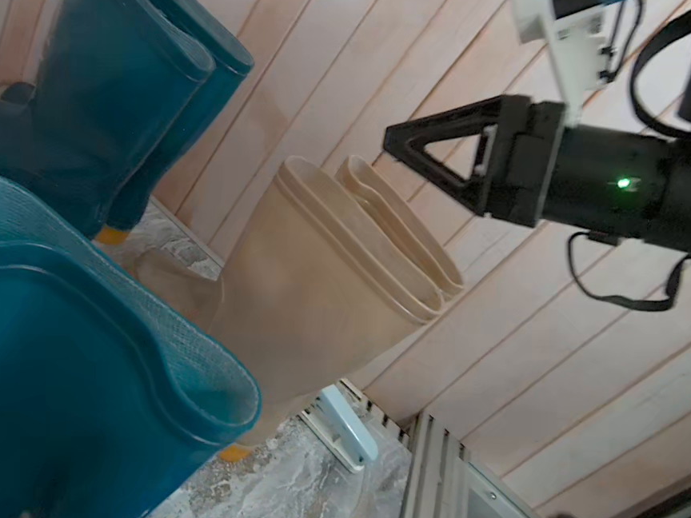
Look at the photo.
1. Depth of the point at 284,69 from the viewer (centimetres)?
68.7 centimetres
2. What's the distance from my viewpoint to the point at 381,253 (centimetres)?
41.8 centimetres
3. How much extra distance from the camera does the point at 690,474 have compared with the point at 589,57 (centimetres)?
43.6 centimetres
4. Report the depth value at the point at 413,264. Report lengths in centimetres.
47.1 centimetres
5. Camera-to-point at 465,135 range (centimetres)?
33.2 centimetres
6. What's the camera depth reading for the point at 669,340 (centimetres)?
70.2 centimetres
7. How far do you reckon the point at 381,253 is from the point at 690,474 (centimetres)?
60.1 centimetres
